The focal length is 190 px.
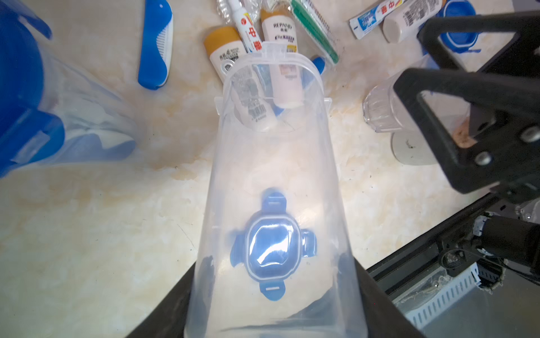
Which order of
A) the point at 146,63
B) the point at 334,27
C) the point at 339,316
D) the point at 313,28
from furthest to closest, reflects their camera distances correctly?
1. the point at 334,27
2. the point at 313,28
3. the point at 146,63
4. the point at 339,316

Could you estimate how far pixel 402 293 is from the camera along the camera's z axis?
0.985ft

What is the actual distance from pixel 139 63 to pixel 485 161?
311 mm

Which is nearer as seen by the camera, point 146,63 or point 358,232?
point 146,63

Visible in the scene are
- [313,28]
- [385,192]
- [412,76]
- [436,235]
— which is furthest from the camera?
[436,235]

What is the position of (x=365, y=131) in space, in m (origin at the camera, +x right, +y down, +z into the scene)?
(0.143, -0.043, 0.290)

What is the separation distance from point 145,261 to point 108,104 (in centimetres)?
16.3

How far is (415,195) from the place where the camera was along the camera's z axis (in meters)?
0.316

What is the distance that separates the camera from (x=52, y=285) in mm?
194

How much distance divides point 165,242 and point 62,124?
0.165 meters

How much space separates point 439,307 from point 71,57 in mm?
606

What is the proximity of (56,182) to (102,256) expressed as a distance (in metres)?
0.086

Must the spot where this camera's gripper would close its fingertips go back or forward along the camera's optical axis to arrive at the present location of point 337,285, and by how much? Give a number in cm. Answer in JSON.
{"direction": "back", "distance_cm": 3.0}

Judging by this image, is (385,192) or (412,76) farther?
(385,192)

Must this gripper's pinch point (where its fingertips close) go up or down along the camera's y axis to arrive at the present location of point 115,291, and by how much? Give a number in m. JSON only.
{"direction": "down", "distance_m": 0.083}

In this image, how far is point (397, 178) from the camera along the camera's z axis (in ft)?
1.004

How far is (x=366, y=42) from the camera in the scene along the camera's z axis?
0.289 metres

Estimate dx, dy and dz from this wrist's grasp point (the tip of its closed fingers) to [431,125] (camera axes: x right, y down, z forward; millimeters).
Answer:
(103, -73, 28)

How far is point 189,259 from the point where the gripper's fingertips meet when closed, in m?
0.177

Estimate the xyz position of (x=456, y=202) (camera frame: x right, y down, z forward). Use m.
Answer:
(0.329, 0.069, 0.339)

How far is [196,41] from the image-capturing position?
0.746ft

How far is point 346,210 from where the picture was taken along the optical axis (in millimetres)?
282

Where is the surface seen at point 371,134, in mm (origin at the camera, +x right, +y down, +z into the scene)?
(154, -39, 293)

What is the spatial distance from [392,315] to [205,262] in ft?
0.217

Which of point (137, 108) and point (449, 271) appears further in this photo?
point (449, 271)

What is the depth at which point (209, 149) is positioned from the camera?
23.2 centimetres

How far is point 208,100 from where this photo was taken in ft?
0.759
